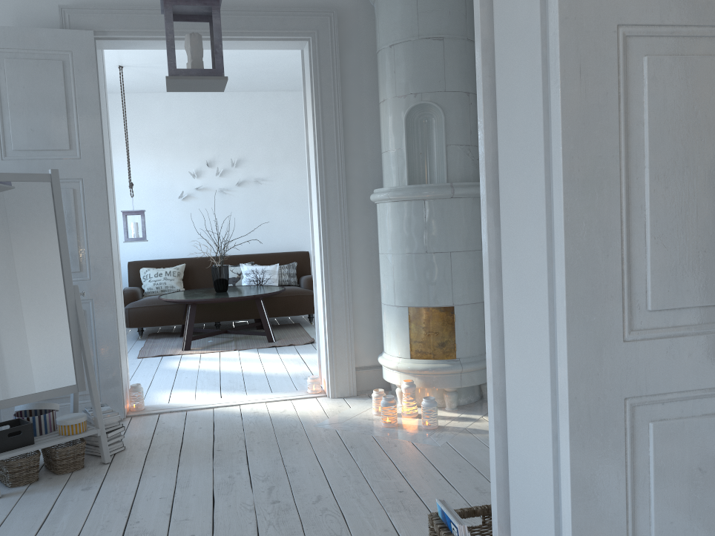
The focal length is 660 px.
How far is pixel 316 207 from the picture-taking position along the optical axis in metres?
4.31

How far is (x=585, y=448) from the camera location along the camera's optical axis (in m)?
1.29

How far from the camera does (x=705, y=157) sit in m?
1.31

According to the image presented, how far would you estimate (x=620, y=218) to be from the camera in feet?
4.18

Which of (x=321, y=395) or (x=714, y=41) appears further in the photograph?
(x=321, y=395)

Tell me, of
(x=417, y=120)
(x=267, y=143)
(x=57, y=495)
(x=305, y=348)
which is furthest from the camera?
(x=267, y=143)

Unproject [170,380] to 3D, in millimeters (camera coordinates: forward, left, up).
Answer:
(5076, 1453, -875)

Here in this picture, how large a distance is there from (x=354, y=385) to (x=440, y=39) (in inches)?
87.4

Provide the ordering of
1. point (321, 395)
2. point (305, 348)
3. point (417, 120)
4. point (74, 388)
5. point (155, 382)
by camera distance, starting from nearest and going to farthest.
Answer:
point (74, 388), point (417, 120), point (321, 395), point (155, 382), point (305, 348)

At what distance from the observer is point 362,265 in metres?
4.37

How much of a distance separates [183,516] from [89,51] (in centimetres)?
272

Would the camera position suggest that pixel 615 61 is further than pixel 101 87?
No

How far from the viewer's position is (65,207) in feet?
12.6

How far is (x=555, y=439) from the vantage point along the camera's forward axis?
1371 millimetres

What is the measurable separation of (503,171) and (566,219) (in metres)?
0.30

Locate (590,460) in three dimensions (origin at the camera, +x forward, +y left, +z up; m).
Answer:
(1.29, -0.46, -0.38)

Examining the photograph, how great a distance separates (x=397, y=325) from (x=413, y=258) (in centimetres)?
43

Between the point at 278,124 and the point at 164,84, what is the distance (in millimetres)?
1428

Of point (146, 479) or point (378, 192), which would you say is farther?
point (378, 192)

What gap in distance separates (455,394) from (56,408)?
7.17 ft

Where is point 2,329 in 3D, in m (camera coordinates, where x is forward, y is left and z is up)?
(3.09, 1.68, -0.29)

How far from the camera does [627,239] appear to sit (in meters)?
1.28

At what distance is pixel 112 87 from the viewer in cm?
744
